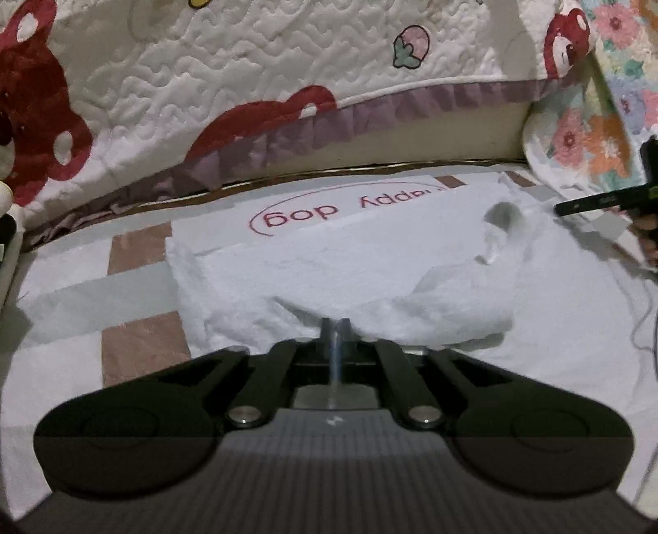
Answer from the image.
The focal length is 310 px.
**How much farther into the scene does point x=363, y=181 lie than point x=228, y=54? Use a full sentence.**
The depth of point x=363, y=181 minus the depth of point x=228, y=54 comes out to 138 mm.

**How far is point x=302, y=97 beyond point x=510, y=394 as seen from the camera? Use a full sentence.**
The difference in camera distance, point x=302, y=97 minus point x=510, y=394, is 272 mm.

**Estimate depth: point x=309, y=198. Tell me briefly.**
By my estimate, point x=309, y=198 is 349 mm from the camera.

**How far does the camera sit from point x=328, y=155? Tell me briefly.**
Looking through the camera, point x=328, y=155 is about 397 mm away.

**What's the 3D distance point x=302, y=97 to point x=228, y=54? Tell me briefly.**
Between point x=302, y=97 and point x=228, y=54, the distance is 106 mm.

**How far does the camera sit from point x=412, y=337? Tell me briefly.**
From the lens, point x=412, y=337 is about 173 mm away.

